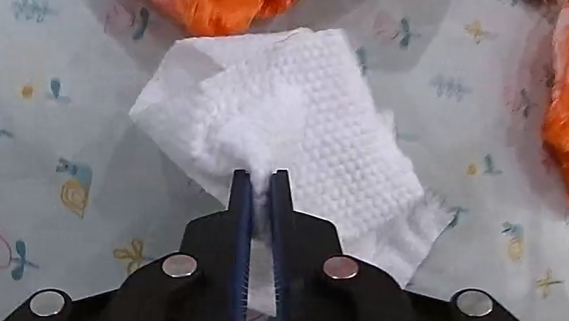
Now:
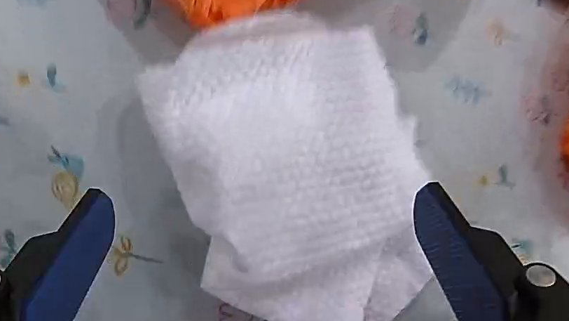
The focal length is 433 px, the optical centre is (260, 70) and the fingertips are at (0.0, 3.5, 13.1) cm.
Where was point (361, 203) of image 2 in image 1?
[354, 193]
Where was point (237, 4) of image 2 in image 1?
[232, 14]
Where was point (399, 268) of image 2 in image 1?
[391, 255]
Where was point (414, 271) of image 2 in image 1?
[405, 258]
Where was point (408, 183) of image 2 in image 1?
[393, 172]
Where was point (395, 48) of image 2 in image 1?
[381, 51]
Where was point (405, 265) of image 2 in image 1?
[396, 252]
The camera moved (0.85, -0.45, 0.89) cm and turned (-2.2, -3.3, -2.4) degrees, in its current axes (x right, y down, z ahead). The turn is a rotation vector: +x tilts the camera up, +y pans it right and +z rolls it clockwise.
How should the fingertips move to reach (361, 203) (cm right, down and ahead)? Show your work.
In image 1: (354, 193)
Lens distortion: small
Without the rotation = (354, 193) rotated by (2.2, 3.3, 2.4) degrees = (374, 181)
Disparity in y = 181 − 203 = -22 px
Pixels from centre = 181 − 70 = 111 px
Depth = (focal length × move down − pixels from centre × move ahead) ÷ disparity = (433 × (-0.45) − 111 × 0.89) ÷ (-22) = (-194.85 − 98.79) ÷ (-22) = -293.64 ÷ (-22) = 13.3 cm
Right of the camera ≈ 3.3 cm
Down from the camera ≈ 4.3 cm
Offset = (right, down, depth) − fingertips = (3.3, 4.3, 13.3) − (0.0, 3.5, 13.1) = (3.3, 0.8, 0.2) cm
Between the fingers? maybe
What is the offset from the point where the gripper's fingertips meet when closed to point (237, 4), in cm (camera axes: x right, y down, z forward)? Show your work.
In image 1: (232, 14)
Lens distortion: small
Without the rotation = (232, 14) rotated by (2.2, 3.3, 2.4) degrees = (260, -3)
Disparity in x = 260 − 237 = 23 px
Pixels from centre = 260 − 260 = 0 px
Depth = (focal length × move right − pixels from centre × move ahead) ÷ disparity = (433 × 0.85 − 0 × 0.89) ÷ 23 = (368.05 − 0) ÷ 23 = 368.05 ÷ 23 = 16.0 cm
Right of the camera = (x − centre x) × depth ÷ focal length = (237 − 260) × 16.0 ÷ 433 = -0.8 cm
Down from the camera = (y − centre y) × depth ÷ focal length = (4 − 70) × 16.0 ÷ 433 = -2.4 cm
Offset = (right, down, depth) − fingertips = (-0.8, -2.4, 16.0) − (0.0, 3.5, 13.1) = (-0.8, -5.9, 2.9) cm
Between the fingers? no
